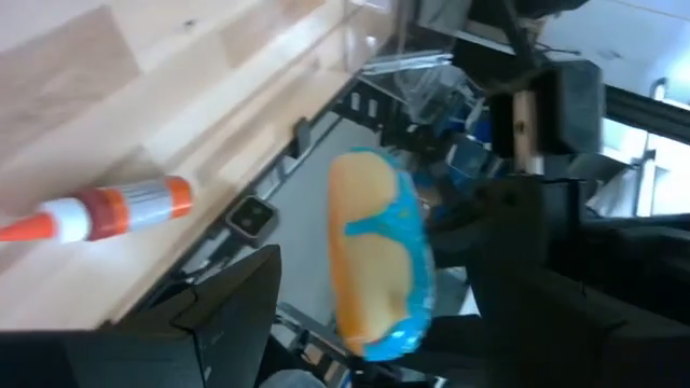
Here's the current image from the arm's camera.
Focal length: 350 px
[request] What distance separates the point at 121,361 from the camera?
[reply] ~1.6 inches
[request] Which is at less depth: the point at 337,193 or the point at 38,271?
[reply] the point at 337,193
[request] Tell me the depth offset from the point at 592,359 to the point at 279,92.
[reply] ~12.9 inches
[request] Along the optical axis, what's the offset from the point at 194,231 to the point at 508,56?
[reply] ~7.3 inches
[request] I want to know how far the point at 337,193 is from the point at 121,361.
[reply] ~3.4 inches
